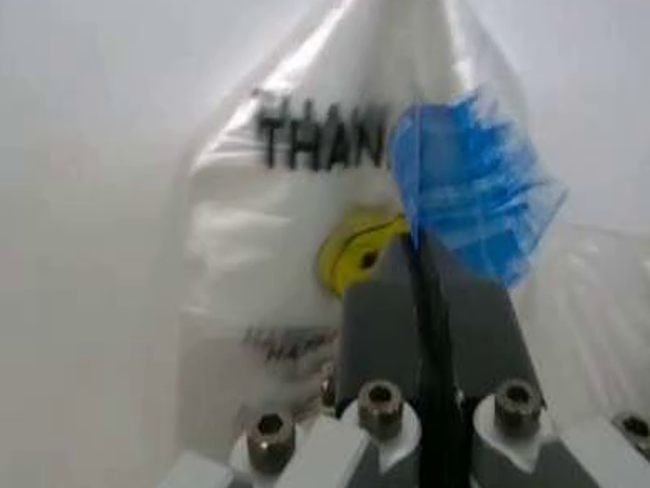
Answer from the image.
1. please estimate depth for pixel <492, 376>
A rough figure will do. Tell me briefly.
Somewhere near 9 centimetres.
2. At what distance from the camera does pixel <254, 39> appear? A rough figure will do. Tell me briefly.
About 41 centimetres from the camera.
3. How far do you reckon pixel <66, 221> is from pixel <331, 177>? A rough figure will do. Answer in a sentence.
They're about 20 centimetres apart.
